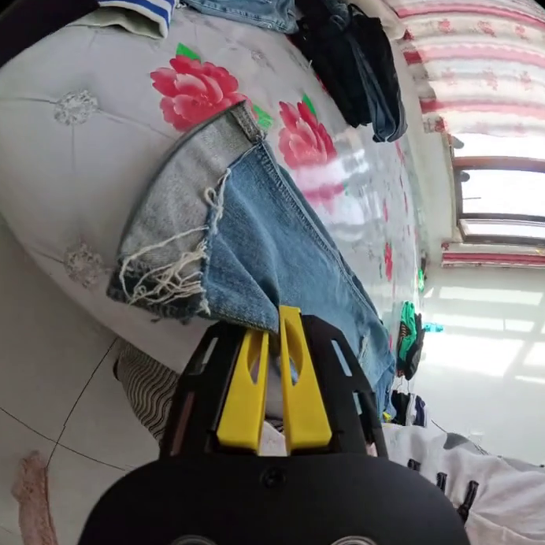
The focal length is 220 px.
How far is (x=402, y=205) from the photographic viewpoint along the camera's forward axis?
1053 mm

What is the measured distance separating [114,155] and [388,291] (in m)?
0.791

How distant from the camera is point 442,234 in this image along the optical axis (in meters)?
1.780

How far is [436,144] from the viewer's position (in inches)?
50.36

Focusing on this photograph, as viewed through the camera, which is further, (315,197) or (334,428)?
(315,197)

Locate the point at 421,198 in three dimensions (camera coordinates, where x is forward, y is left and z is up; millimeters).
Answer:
(1684, -1320, 714)

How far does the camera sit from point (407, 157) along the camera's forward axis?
58.31 inches

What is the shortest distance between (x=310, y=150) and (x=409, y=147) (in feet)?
5.663

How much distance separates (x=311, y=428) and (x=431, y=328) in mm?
1849

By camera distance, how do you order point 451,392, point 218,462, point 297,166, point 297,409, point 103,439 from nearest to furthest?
1. point 218,462
2. point 297,409
3. point 297,166
4. point 103,439
5. point 451,392

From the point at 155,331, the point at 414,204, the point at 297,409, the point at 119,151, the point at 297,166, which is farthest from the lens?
the point at 414,204

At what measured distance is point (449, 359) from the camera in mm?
1321

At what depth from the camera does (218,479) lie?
1.49 inches

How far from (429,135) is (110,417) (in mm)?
2535

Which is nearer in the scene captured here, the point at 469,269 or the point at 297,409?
the point at 297,409

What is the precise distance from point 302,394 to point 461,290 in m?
2.414

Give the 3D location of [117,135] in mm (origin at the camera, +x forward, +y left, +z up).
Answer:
(121, 109, 102)

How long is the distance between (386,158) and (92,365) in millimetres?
1435

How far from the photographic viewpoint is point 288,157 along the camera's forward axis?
0.901ft

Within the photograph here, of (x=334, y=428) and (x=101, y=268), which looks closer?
(x=334, y=428)

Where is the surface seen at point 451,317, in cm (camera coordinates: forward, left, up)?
(155.1, -159.7, -34.3)

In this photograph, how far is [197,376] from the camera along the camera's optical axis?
0.073 m

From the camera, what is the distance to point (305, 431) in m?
0.056
